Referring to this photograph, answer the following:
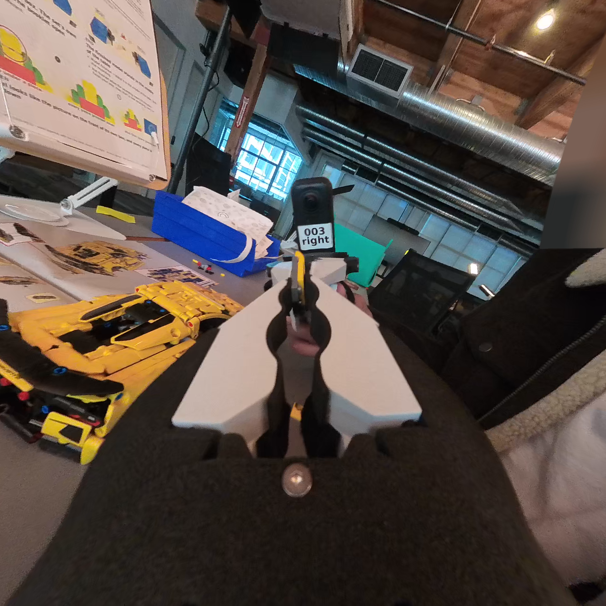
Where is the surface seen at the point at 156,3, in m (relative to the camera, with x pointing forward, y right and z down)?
(3.247, -1.872, -3.827)

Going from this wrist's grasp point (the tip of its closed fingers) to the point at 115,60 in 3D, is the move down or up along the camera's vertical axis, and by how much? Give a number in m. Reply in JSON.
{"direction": "up", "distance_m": 0.366}

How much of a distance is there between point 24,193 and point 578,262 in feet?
10.334

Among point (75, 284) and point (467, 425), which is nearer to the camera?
point (467, 425)

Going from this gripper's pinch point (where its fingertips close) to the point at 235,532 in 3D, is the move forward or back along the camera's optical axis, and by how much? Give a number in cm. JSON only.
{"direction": "back", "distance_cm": 11.0}

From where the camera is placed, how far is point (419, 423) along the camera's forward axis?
64mm

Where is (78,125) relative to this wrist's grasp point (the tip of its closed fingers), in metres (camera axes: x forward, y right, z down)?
(0.202, -0.314, -0.233)

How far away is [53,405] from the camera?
0.486ft

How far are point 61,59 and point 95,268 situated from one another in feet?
0.896

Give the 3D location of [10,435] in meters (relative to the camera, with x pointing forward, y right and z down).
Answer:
(0.153, -0.176, 0.079)

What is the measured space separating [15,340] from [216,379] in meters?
0.160

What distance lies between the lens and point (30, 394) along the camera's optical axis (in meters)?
0.149

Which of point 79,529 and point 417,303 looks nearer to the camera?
point 79,529

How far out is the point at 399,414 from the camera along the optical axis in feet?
0.215

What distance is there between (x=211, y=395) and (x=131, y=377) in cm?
13.6

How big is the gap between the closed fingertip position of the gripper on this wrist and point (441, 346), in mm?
304

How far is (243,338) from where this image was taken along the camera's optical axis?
0.090m

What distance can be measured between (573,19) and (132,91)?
152.48 inches

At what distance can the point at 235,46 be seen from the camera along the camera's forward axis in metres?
4.451

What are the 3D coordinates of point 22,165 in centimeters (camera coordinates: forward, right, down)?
(261.5, -288.4, -141.4)

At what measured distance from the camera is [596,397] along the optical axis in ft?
0.664

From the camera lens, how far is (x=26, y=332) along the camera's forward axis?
162 mm

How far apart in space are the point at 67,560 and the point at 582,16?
412.8 cm

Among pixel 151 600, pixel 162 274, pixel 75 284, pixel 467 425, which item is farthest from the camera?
pixel 162 274

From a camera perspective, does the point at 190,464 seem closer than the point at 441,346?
Yes

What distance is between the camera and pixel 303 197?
0.906 feet

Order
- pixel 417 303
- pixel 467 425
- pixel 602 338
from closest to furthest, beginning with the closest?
pixel 467 425 → pixel 602 338 → pixel 417 303
